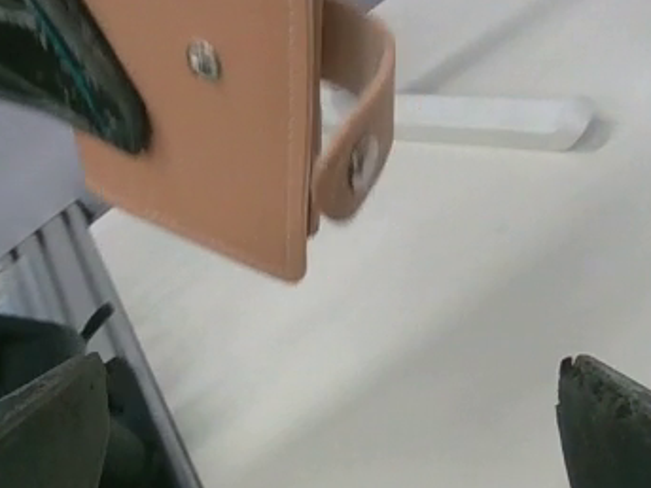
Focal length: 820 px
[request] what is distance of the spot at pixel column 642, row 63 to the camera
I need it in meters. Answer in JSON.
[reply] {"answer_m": 0.563}
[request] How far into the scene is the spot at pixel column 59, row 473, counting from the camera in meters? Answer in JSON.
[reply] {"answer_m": 0.122}
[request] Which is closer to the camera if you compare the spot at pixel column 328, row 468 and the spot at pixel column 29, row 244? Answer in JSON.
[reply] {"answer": "spot at pixel column 328, row 468"}
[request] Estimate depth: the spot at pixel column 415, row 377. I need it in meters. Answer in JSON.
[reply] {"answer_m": 0.496}
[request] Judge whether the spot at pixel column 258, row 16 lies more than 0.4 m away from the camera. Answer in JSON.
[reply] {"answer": false}
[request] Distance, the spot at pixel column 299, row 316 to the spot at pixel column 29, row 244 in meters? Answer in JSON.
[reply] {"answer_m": 0.324}
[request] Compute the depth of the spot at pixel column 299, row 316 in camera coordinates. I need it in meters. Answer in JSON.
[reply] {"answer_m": 0.565}
